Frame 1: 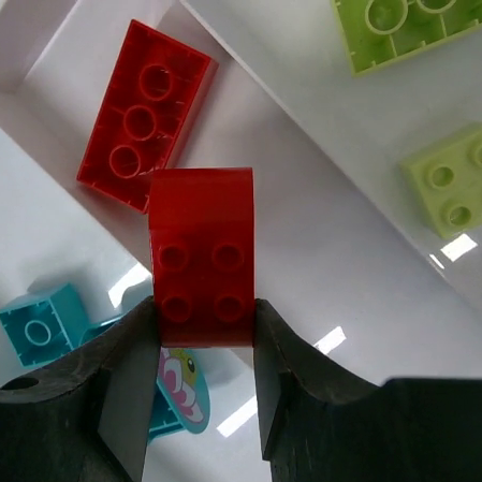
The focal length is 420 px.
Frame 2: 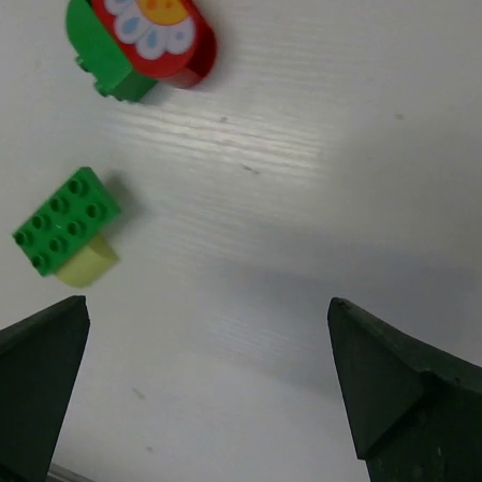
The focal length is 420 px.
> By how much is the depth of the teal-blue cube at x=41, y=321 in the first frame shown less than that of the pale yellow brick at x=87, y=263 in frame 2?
5.5 cm.
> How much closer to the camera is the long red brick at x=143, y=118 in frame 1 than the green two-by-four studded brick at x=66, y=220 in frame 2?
7.0 cm.
